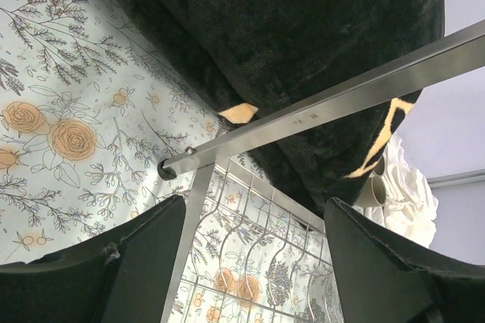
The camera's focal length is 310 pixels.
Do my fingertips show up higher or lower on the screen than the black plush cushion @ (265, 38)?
Lower.
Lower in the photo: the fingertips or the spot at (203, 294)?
The spot at (203, 294).
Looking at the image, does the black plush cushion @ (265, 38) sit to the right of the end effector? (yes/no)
Yes.
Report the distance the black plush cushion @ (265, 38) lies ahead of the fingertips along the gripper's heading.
About 0.199 m.
